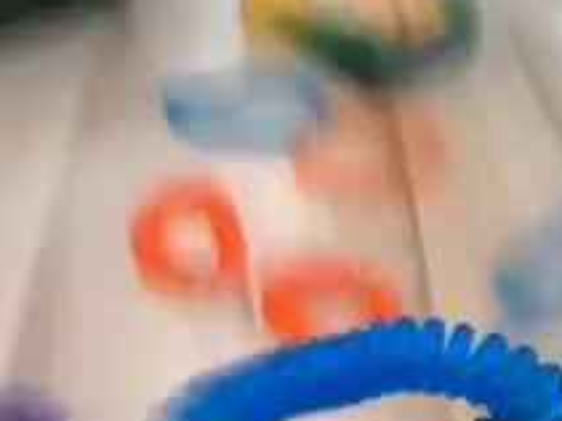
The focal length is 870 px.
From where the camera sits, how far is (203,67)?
1.399 ft

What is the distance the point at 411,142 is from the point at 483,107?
0.05 m

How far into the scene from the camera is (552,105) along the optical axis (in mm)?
402

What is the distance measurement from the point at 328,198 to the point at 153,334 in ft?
0.30

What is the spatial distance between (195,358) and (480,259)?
0.365 feet

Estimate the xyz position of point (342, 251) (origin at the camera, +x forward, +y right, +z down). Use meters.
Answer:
(0.327, 0.024, 0.016)

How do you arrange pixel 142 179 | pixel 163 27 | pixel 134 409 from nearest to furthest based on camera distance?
pixel 134 409, pixel 142 179, pixel 163 27

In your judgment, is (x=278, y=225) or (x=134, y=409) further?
(x=278, y=225)

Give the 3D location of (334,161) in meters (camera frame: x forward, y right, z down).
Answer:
(0.369, 0.023, -0.020)

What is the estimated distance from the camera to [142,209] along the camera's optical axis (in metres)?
0.35

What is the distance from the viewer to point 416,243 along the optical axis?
328 millimetres

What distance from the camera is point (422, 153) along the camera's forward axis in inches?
14.69

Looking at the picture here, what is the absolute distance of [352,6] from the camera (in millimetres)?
419

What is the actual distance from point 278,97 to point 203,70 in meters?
0.04

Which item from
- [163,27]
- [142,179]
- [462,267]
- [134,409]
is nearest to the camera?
[134,409]

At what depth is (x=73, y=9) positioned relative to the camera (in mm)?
458

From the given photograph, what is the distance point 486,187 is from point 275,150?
0.09 metres

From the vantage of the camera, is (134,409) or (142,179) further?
(142,179)

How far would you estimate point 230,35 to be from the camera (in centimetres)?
44.8

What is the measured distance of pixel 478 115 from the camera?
394 millimetres

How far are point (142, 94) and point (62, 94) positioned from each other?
33mm

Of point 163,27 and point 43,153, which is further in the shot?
point 163,27

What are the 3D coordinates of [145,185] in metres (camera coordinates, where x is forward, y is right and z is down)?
(0.360, -0.051, -0.009)
